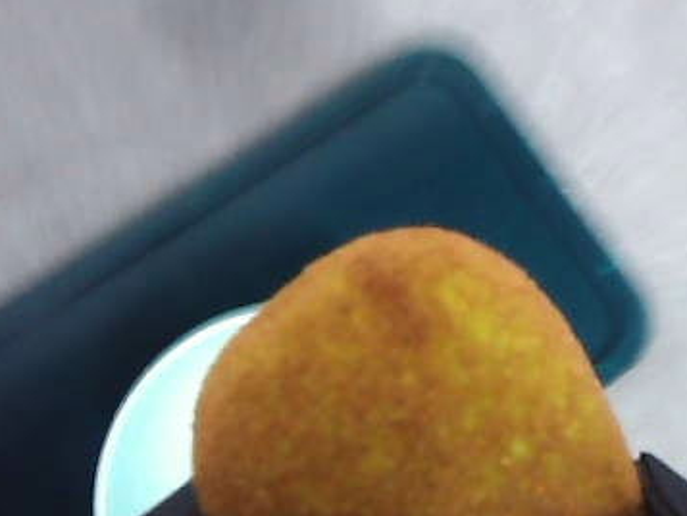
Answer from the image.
Can you tell how far point (183, 393) is from the camera? In meters, please.
0.314 m

Can you tell how far point (129, 39) is from the camera? In meters, please.
0.385 m

Can you tell how far point (41, 368) is from the camera? In meters, please.
0.355 m

Can you tell how far point (437, 29) is from the camera? In meters, please.
0.385 m

Can you tell how far point (609, 101) is from the camera? In meters, please.
0.380 m

